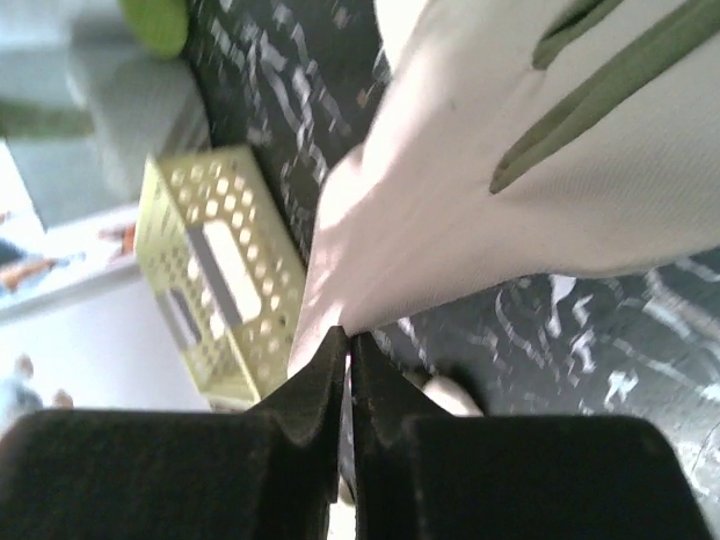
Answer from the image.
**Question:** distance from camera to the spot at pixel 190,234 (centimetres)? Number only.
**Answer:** 33.4

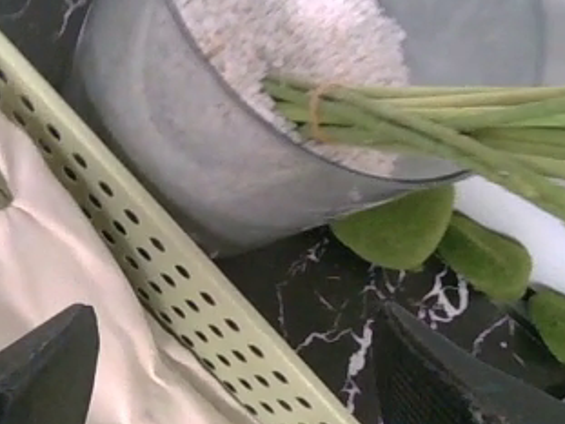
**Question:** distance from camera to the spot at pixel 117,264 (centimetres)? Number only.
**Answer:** 28.7

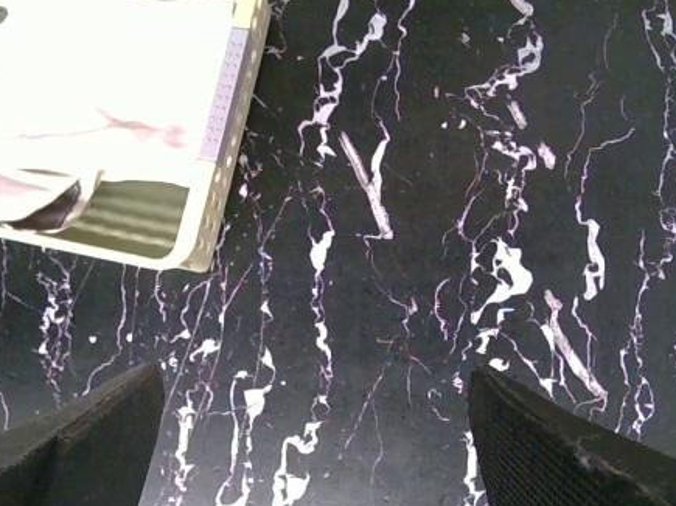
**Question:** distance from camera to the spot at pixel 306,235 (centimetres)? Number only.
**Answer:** 41.6

